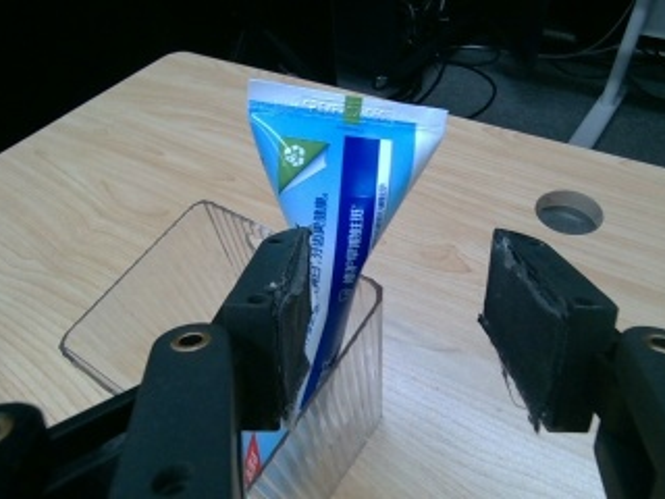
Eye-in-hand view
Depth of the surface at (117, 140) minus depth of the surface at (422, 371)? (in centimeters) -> 22.0 centimetres
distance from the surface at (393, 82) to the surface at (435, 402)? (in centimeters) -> 150.7 centimetres
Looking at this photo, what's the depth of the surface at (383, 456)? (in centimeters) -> 24.3 centimetres
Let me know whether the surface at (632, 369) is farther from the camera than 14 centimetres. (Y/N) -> N
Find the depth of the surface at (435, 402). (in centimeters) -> 25.8 centimetres
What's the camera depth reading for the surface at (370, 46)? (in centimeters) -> 151.7 centimetres
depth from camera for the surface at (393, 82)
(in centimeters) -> 159.1 centimetres
